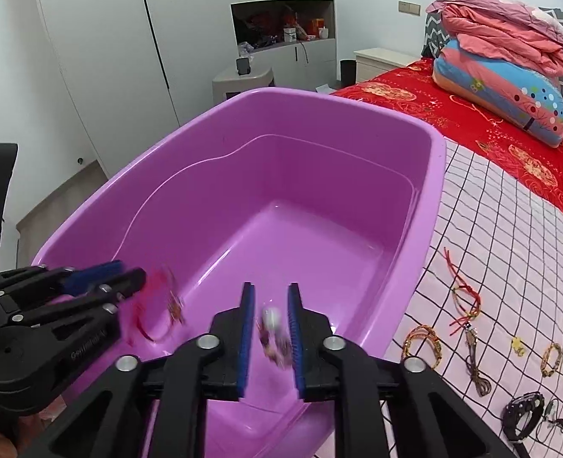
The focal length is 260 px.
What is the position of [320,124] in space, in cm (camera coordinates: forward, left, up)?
(29.4, -4.8, 12.6)

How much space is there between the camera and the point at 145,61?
3.315ft

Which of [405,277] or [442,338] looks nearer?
[405,277]

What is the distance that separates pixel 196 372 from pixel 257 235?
0.325 metres

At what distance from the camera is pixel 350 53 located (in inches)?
71.58

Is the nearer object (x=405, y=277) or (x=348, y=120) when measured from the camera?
(x=405, y=277)

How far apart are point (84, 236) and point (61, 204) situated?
184.7 centimetres

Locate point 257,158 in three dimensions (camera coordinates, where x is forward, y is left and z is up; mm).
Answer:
(354, 33, 98)

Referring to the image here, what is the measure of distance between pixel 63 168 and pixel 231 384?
6.993ft

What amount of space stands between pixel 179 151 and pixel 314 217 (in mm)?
219

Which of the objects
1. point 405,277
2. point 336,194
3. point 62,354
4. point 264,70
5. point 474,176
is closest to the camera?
point 62,354

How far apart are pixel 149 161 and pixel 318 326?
0.227 meters

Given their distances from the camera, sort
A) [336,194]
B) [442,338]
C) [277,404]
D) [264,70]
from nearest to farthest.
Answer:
[277,404], [442,338], [336,194], [264,70]

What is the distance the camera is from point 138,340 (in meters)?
0.266

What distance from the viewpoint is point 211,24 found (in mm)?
1103

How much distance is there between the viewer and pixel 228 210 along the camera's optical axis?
352 mm

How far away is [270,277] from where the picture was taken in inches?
13.27

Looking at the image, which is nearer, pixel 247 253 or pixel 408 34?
pixel 247 253

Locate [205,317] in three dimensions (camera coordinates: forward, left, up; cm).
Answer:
(30.4, 9.4, -11.1)

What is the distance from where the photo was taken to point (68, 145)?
1327 mm

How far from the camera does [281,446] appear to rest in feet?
0.255

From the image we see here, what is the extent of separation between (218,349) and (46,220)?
6.746ft

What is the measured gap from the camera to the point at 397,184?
27.6cm
